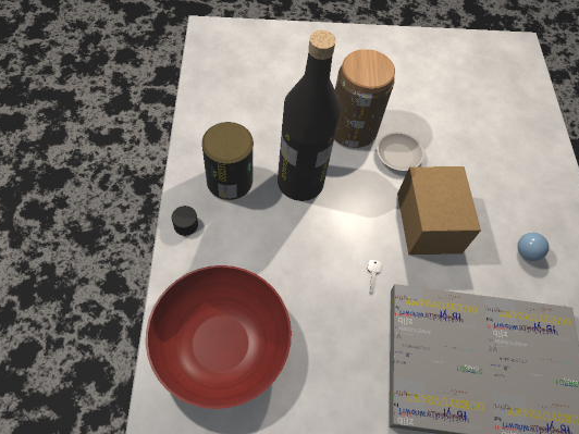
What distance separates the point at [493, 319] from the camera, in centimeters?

76.1 centimeters

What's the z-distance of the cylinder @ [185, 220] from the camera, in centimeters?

80.0 centimeters

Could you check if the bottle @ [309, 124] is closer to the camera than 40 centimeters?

No

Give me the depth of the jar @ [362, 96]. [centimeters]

80.2 centimeters

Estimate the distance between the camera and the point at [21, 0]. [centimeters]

229.7 centimeters

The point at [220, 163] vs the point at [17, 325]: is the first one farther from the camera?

No

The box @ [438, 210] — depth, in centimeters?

77.7 centimeters

